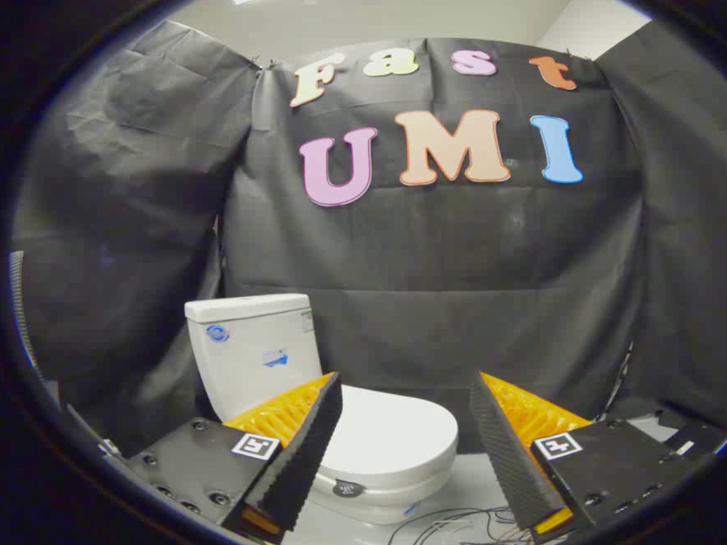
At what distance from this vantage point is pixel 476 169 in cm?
68.9

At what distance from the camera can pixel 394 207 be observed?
30.82 inches

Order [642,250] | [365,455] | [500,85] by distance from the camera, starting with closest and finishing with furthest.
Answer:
[365,455] → [642,250] → [500,85]

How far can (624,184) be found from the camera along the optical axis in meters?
0.541

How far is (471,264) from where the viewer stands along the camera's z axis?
0.732 metres

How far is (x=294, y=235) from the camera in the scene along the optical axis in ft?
2.912

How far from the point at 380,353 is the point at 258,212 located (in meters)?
0.687

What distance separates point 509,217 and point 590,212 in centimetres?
29.1

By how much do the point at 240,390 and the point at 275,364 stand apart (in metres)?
0.132

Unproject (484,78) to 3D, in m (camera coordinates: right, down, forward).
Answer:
(0.382, -0.805, 0.652)

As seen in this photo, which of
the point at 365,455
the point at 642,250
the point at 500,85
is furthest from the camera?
the point at 500,85

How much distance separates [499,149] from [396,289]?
59.3cm

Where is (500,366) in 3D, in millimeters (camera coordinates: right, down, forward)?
(409, 337, 707)

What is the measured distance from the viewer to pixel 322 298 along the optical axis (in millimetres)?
866

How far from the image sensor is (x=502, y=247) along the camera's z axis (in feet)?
2.291

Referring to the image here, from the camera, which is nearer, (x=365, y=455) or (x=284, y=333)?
(x=365, y=455)

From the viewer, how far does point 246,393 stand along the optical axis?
1.716ft

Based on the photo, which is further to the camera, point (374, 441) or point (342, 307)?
point (342, 307)

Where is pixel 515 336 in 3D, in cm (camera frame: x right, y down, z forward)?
(44.6, 22.2, 69.6)

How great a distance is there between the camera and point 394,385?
816 mm

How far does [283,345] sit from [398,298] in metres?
0.367

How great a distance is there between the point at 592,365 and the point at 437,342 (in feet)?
1.826
